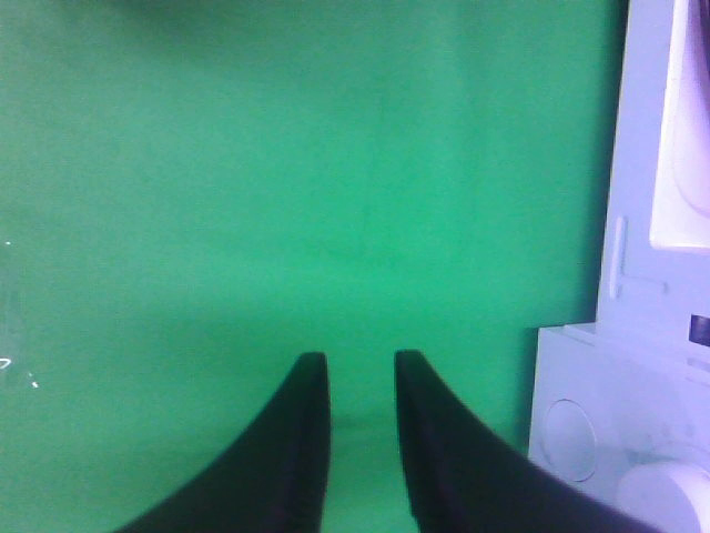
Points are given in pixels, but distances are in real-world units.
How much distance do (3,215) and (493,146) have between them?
0.679ft

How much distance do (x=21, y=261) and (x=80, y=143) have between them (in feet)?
0.16

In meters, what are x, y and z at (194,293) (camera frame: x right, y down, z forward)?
(-0.065, 0.019, 0.225)

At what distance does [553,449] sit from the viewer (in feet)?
0.82

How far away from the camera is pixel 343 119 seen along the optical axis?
240mm

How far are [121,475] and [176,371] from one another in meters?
0.05

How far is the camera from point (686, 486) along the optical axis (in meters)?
0.18

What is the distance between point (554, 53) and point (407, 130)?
0.09m

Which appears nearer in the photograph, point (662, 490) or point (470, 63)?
point (662, 490)

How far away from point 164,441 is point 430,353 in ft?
0.41

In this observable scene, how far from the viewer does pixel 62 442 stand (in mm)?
226

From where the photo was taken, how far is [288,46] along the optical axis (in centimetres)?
23.2

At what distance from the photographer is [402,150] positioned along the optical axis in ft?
0.82

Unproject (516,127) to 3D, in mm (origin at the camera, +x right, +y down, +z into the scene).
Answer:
(77, -57, 268)

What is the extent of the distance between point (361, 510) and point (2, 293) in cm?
18.2

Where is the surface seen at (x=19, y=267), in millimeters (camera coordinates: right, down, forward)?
(-127, 8, 213)

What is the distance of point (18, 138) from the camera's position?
7.99 inches

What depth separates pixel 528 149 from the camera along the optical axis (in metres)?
0.27

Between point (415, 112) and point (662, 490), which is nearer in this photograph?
point (662, 490)

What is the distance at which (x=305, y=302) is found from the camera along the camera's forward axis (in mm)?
242
